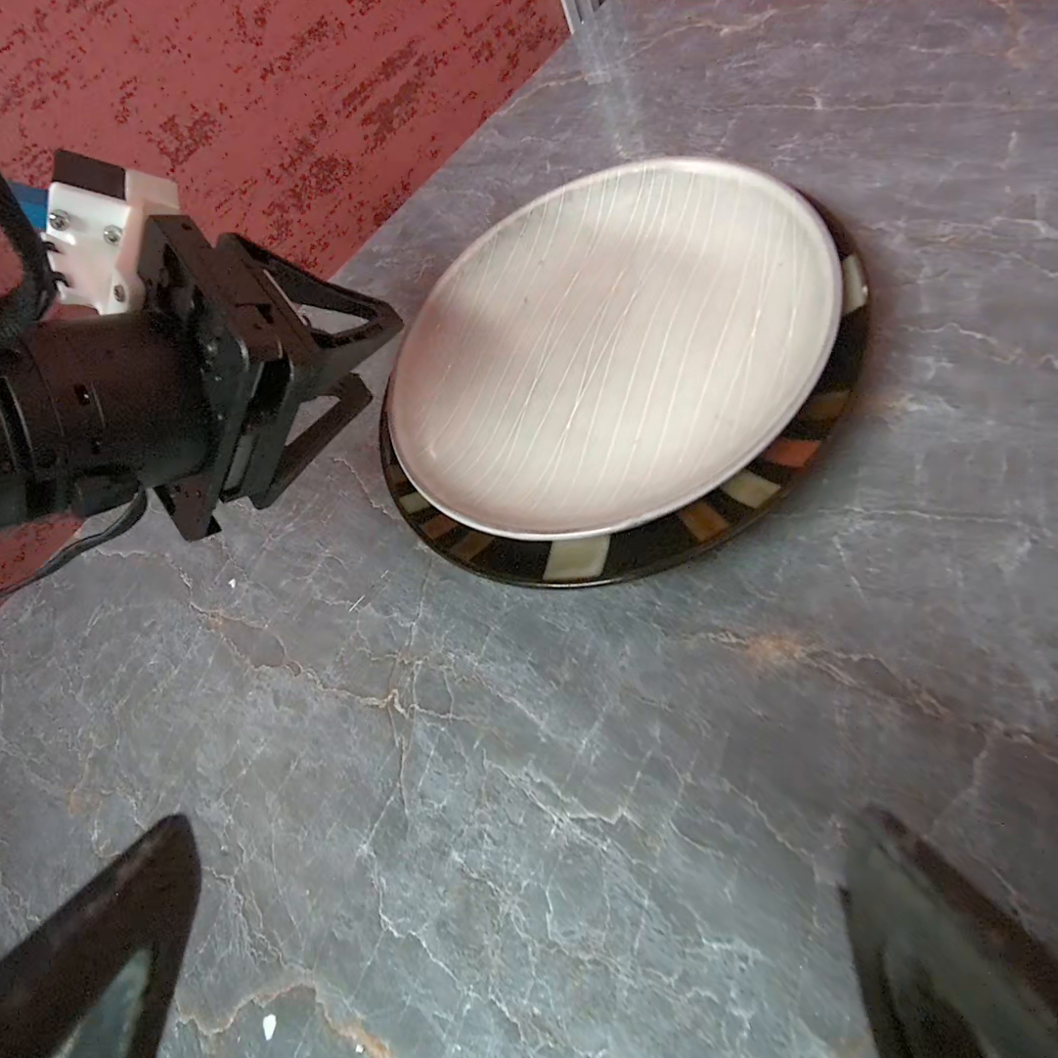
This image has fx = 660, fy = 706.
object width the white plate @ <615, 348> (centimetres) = 19.7
